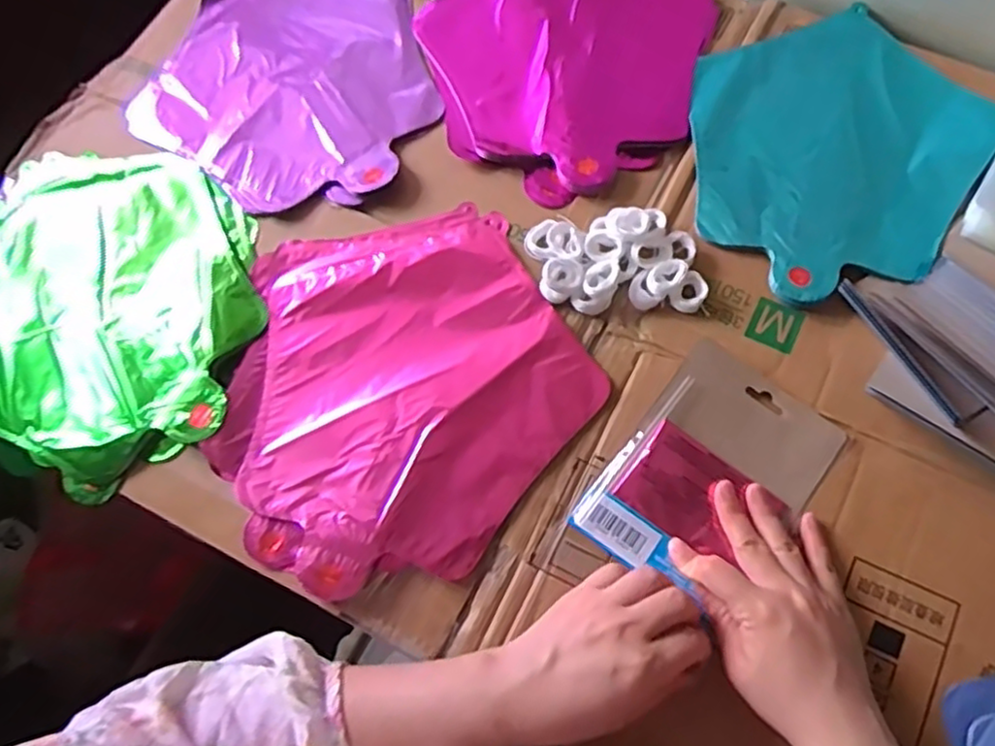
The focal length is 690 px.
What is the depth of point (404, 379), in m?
0.460
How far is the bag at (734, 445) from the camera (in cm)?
44.3
